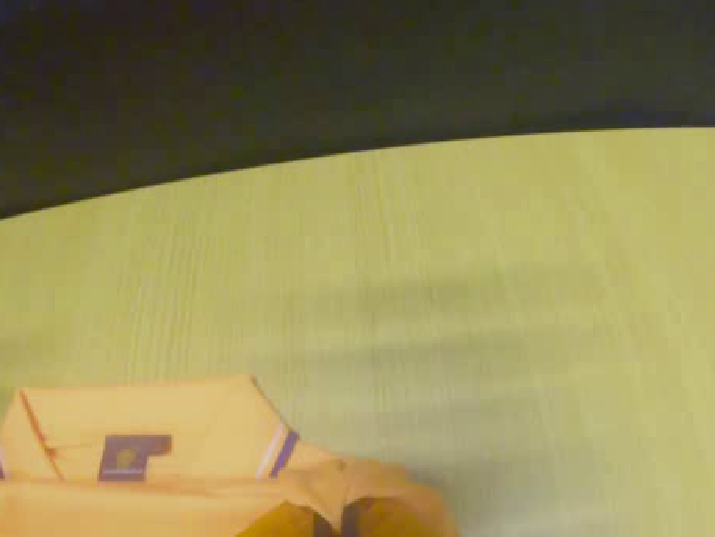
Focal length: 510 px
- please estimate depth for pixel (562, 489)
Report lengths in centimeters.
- 21.7 centimeters.
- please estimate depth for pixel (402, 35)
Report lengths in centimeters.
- 27.4 centimeters.
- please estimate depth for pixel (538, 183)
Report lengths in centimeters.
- 35.3 centimeters.
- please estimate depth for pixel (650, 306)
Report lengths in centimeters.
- 27.7 centimeters.
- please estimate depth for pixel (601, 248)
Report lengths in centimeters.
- 31.0 centimeters.
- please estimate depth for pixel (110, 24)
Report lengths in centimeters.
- 23.7 centimeters.
